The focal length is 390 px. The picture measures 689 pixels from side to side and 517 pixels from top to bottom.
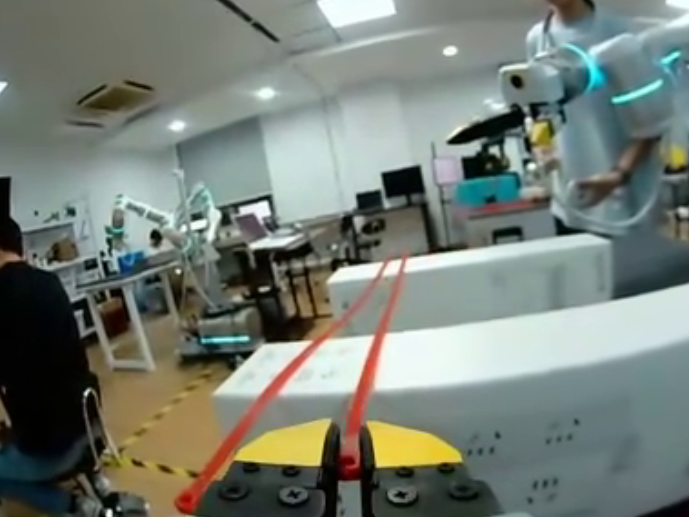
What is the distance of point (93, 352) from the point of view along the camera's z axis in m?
3.335

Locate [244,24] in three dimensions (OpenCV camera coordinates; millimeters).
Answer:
(-856, -1971, 2751)

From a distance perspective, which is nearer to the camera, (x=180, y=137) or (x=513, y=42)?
(x=513, y=42)

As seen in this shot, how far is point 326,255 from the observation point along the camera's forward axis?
15.178 ft

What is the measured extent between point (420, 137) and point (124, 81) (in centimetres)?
354.5

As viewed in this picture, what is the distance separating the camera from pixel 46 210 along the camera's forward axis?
352.9cm

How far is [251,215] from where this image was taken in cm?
271.2

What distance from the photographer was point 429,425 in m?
0.138

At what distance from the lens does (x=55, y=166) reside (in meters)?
3.669

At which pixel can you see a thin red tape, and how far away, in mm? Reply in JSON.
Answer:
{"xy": [368, 370], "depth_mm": 157}

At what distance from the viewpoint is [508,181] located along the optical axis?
2056mm

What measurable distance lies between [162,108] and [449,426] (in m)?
4.892

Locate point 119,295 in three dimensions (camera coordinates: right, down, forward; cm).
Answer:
(-273.7, 45.3, 409.9)

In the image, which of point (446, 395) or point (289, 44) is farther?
point (289, 44)

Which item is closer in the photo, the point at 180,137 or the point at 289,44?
the point at 289,44

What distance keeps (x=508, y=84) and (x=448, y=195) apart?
4083 millimetres

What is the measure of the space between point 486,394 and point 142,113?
4974mm

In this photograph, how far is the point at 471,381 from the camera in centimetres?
13.4
